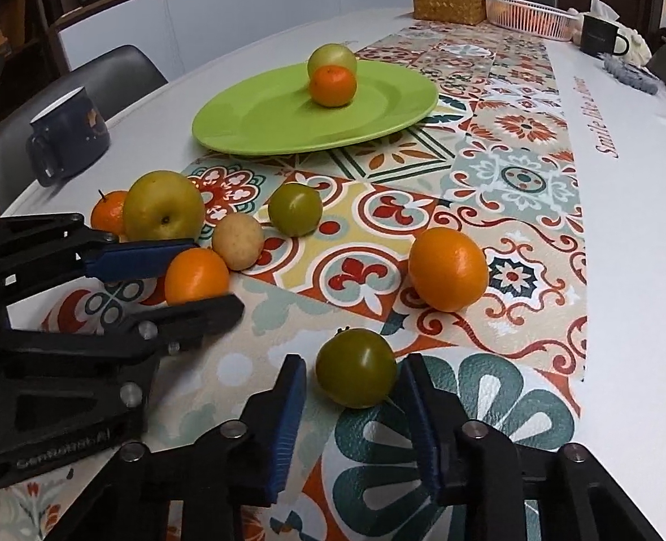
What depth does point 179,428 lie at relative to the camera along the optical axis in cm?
12.5

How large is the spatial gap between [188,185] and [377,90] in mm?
221

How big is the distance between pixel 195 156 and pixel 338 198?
0.502 ft

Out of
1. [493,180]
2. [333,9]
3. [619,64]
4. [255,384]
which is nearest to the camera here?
[255,384]

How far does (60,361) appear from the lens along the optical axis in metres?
0.08

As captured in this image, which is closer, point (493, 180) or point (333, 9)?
point (493, 180)

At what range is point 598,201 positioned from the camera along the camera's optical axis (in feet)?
0.61

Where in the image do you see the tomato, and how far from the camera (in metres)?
[357, 378], 0.109 metres

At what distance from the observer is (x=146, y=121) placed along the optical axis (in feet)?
1.24

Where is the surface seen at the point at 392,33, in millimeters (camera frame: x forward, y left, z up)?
(548, -107, 455)

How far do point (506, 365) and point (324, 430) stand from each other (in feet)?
0.25

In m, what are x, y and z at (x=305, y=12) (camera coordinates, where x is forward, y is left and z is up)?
(1.372, 0.157, 1.272)

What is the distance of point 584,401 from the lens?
10.9 cm

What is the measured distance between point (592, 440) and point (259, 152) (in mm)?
242

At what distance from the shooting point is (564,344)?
0.418 feet

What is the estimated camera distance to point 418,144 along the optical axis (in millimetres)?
243

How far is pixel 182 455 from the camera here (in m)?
0.07

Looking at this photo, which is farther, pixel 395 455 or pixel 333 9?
pixel 333 9
